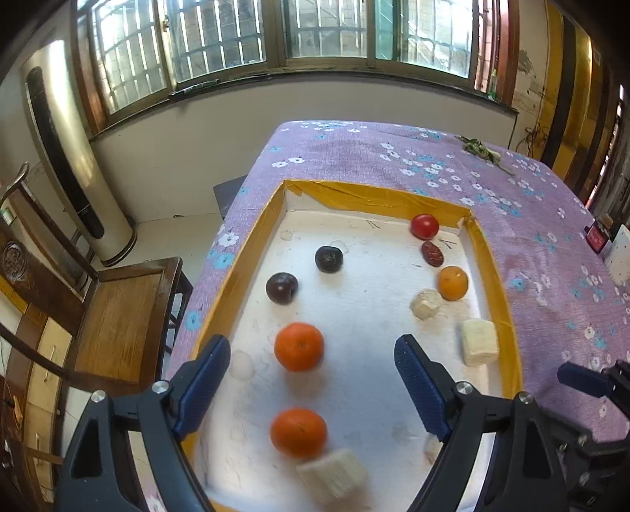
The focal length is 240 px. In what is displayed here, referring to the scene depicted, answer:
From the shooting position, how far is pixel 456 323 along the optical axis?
19.0 centimetres

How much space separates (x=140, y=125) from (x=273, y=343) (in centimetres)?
158.6

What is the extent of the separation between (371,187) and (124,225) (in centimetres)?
179.9

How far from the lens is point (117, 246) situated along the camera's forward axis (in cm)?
129.8

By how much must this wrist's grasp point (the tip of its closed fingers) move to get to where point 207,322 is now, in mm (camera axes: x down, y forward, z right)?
(-1, 18, -69)

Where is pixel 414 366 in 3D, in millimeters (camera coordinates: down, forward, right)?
(39, 88, 43)

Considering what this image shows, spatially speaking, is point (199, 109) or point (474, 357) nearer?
point (474, 357)

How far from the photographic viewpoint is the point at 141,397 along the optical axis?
0.058m

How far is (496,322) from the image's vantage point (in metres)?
0.164

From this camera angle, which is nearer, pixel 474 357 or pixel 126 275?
pixel 474 357

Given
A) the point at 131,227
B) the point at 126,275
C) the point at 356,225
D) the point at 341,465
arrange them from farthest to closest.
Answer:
the point at 131,227, the point at 126,275, the point at 356,225, the point at 341,465

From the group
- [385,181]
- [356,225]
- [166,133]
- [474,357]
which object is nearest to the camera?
[474,357]

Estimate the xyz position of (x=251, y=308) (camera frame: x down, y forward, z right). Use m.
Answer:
(0.032, 0.203, -0.051)

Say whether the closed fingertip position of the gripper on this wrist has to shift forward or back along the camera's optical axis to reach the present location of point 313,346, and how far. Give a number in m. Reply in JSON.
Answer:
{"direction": "forward", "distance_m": 0.026}

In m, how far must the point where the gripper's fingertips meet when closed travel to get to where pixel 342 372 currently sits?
0.061

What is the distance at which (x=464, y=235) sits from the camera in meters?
0.246

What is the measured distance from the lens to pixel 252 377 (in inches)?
6.49

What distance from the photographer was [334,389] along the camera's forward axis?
0.160 metres

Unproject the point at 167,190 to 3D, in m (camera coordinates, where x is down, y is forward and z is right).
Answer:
(-0.549, 1.377, -0.980)

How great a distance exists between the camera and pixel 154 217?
5.102 feet

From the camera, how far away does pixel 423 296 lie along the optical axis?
0.189m

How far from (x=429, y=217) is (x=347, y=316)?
14.6 centimetres

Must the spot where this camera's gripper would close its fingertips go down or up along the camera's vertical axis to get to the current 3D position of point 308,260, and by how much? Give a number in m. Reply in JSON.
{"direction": "up", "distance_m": 0.045}

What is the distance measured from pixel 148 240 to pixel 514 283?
189.2 centimetres

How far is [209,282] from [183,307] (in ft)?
1.732

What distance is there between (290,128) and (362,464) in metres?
0.611

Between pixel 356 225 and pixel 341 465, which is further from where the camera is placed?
pixel 356 225
